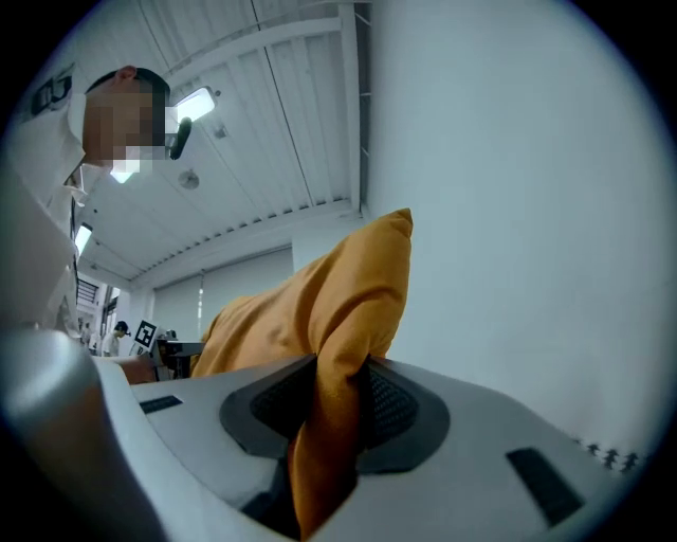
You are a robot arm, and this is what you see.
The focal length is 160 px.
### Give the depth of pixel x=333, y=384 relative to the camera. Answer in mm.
83 millimetres

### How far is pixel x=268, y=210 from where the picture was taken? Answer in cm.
202.7 centimetres

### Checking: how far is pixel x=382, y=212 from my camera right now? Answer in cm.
155.5 centimetres

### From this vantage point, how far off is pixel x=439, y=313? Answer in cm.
87.7 centimetres

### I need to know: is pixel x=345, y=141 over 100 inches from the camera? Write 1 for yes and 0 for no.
0

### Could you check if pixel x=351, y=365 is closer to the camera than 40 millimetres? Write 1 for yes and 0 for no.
0

